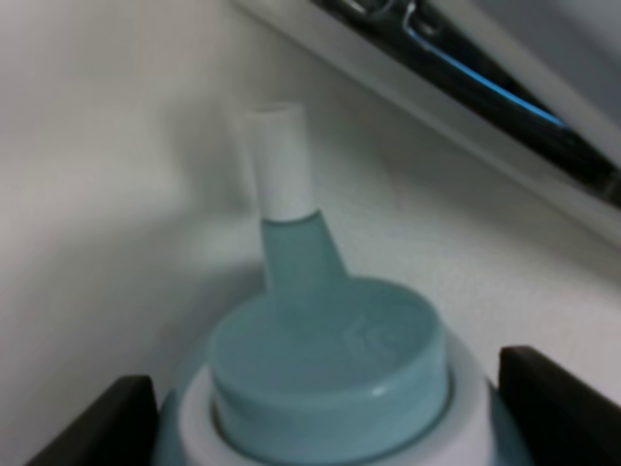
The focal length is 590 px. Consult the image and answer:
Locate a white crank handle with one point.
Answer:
(278, 158)

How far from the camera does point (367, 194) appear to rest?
0.13 metres

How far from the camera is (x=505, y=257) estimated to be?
0.463 feet

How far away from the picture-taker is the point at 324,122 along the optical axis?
12.9 centimetres

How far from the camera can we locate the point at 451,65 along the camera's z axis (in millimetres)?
122

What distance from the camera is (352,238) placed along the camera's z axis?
13.6 centimetres

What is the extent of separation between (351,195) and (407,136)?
18 mm

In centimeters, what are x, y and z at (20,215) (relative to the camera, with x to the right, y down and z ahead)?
(-6.1, -0.3, 12.6)

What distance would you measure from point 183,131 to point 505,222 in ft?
0.25

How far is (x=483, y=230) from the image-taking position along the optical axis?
139 mm

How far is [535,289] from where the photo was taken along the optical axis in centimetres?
14.4

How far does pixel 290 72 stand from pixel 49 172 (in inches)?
2.15

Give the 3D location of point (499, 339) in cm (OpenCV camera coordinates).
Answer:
(4.7, 2.7, 14.6)

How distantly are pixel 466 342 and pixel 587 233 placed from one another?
0.04 metres

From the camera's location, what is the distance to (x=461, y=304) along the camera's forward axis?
0.468ft
